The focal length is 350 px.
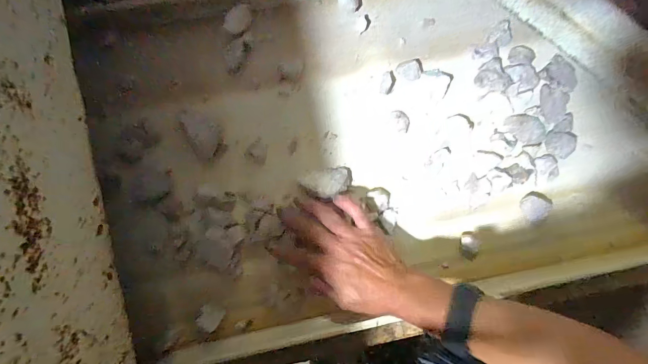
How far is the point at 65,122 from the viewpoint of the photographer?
10.40 inches

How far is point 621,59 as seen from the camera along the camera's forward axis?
0.396m

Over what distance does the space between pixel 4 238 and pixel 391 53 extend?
40.1cm

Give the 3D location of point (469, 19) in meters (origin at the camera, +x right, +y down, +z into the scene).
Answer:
(0.179, -0.200, 0.434)

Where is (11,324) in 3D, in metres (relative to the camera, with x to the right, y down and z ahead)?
(-0.164, 0.075, 0.185)

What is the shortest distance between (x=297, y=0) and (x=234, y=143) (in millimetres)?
185

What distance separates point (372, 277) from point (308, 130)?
18.7 centimetres

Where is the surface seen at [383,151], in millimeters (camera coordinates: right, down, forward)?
(73, -37, 432)

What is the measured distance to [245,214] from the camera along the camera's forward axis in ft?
1.360

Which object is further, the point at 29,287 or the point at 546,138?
the point at 546,138

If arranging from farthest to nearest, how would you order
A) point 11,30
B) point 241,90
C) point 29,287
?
1. point 241,90
2. point 11,30
3. point 29,287

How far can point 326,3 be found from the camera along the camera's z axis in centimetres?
42.1

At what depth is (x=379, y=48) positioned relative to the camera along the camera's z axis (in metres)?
0.433

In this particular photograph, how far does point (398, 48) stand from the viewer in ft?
1.425

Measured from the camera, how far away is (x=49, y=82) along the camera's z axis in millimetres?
257

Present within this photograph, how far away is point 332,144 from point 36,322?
313mm

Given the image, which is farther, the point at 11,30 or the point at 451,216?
the point at 451,216

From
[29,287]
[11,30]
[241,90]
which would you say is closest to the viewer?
[29,287]

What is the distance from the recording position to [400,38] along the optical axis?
435 mm

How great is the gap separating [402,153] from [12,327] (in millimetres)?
376

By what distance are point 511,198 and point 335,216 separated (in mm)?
230

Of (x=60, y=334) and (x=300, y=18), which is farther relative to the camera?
(x=300, y=18)

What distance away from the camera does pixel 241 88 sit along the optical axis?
415 mm
